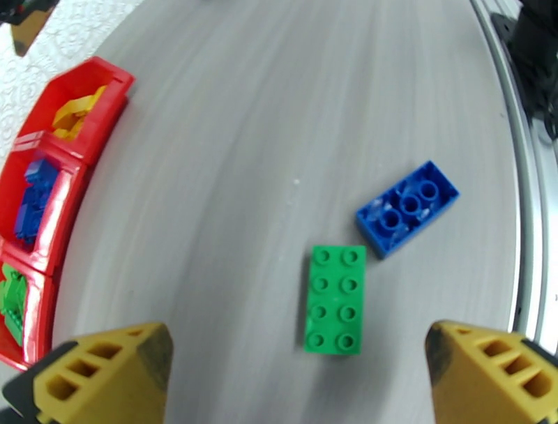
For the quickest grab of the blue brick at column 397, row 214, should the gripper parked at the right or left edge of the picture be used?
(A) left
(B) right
(B)
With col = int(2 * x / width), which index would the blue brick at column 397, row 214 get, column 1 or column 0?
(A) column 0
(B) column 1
(B)
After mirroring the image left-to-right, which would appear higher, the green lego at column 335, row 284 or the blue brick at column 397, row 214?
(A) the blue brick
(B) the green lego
(A)
